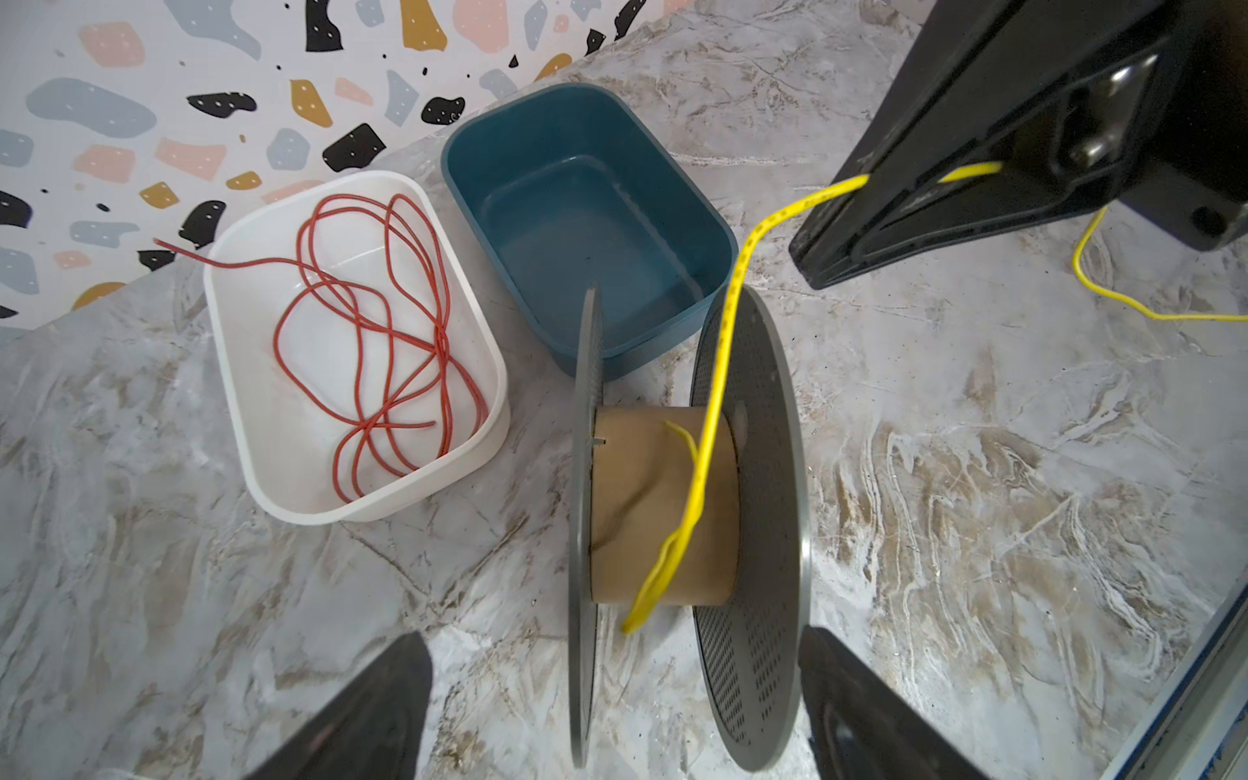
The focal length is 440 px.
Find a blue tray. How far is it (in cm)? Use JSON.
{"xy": [578, 201], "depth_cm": 41.4}
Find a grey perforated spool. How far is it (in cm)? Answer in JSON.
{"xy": [751, 629], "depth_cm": 16.1}
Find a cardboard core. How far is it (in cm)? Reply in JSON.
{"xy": [643, 461], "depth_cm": 18.2}
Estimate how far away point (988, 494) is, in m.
0.322
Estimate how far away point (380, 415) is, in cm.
33.5
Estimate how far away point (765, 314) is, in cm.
14.5
